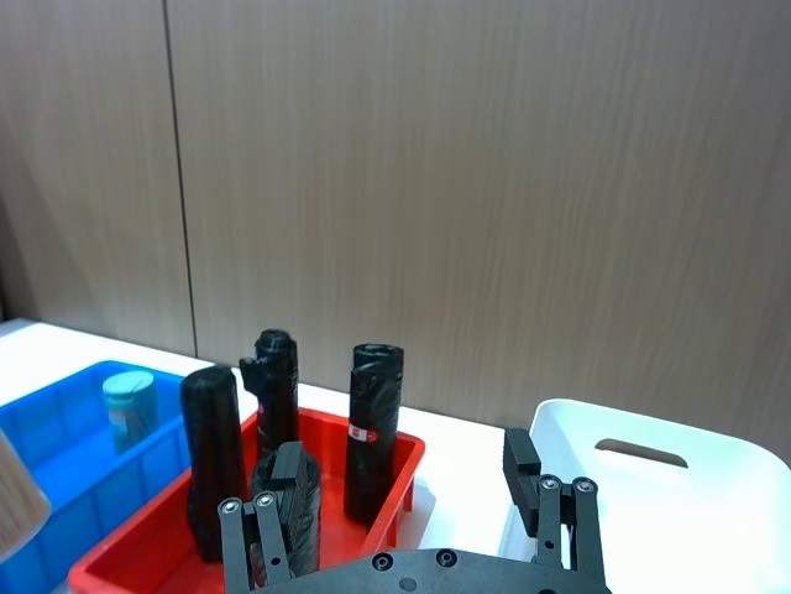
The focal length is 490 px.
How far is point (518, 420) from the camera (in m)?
0.61
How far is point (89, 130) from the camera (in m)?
0.69
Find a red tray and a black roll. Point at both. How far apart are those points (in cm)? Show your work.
Red tray: at (146, 557), depth ≈ 36.2 cm
Black roll: at (210, 405), depth ≈ 35.8 cm
Gap across the image ≈ 12.6 cm
Depth gap = 36.2 − 35.8 = 0.4 cm
Straight-line distance = √(gap across the image² + depth gap²) = √(12.6² + 0.4²) = 12.6 cm
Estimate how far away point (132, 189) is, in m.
0.69
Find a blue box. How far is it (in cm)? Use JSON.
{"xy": [58, 430], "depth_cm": 52.4}
